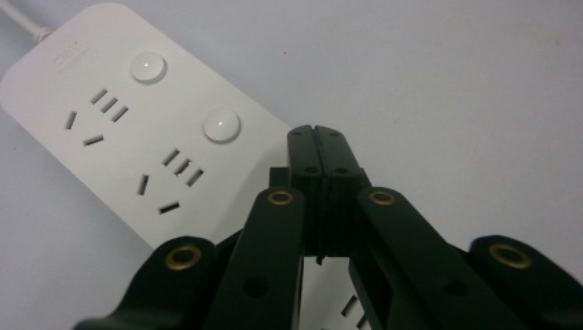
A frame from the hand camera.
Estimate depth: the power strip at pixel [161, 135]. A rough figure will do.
Roughly 12 cm
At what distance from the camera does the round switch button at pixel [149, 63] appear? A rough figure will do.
Roughly 12 cm
